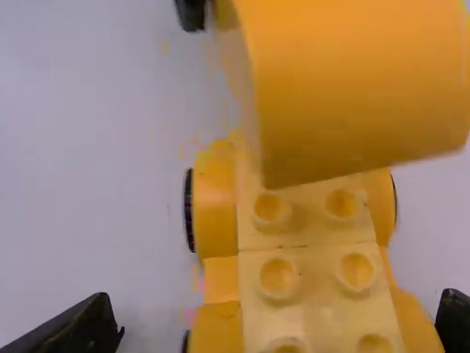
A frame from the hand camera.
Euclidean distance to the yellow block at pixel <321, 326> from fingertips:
3 centimeters
